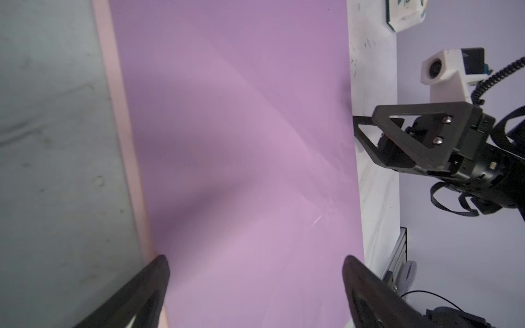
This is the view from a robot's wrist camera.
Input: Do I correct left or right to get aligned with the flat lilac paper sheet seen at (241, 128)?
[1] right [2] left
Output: [2]
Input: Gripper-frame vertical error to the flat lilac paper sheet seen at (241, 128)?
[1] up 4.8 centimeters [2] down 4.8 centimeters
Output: [1]
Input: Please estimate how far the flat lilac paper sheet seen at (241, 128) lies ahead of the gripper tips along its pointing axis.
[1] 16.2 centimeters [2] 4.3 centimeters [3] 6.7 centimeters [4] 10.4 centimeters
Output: [3]
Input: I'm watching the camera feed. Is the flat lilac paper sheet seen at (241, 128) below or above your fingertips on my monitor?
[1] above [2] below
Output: [1]
